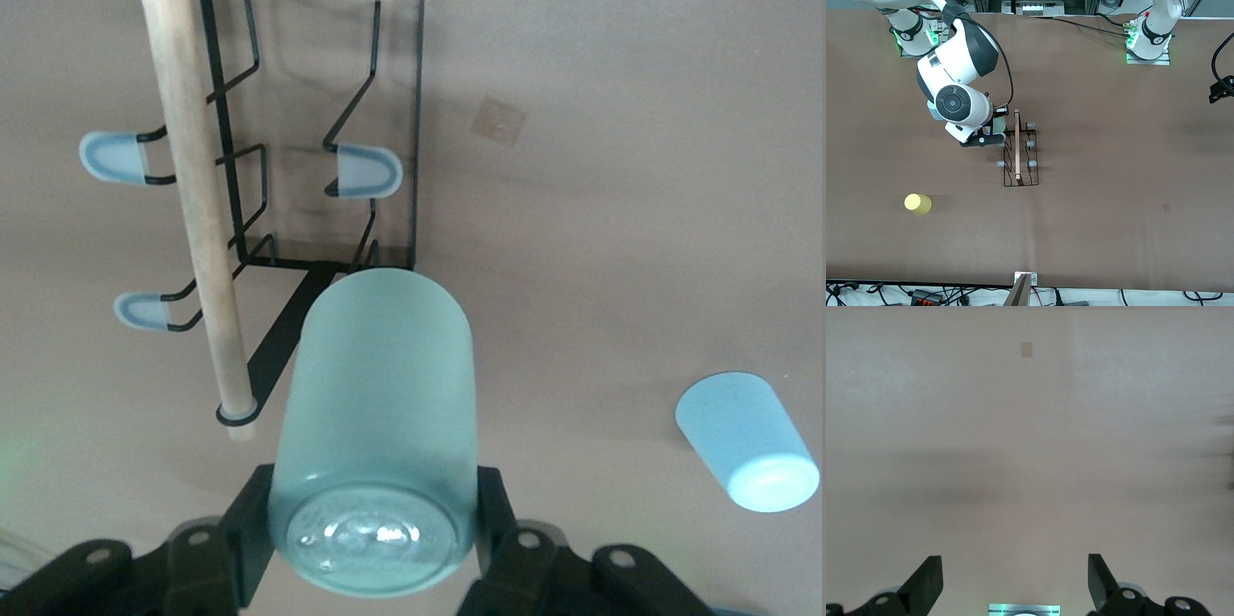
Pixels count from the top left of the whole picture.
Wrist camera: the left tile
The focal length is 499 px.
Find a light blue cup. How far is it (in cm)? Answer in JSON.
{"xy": [747, 442], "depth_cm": 34.4}
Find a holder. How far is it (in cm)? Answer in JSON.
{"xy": [369, 172], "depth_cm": 19.1}
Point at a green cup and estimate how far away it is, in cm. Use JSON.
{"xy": [377, 422], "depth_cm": 13.8}
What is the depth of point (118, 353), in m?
0.443
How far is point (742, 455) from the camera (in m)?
0.341
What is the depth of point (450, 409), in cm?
15.0
